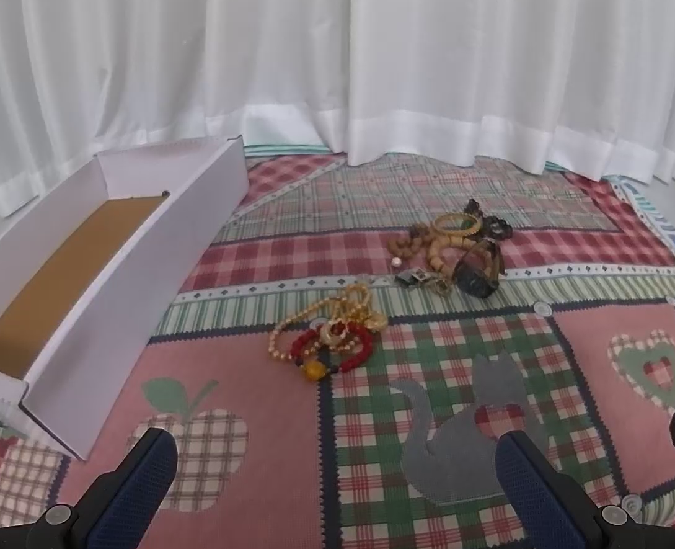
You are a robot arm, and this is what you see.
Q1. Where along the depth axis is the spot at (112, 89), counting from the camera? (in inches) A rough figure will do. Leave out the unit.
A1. 23

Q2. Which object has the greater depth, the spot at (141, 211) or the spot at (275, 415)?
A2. spot at (141, 211)

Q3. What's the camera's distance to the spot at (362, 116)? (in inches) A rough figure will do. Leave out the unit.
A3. 24

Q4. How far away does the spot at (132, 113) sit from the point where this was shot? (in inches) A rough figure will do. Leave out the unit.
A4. 26

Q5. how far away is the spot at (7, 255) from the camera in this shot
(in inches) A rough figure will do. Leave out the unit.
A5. 16

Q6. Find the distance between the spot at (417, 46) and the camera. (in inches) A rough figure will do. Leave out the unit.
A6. 23

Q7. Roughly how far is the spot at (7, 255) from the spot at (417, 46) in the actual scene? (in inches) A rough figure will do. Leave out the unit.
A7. 29

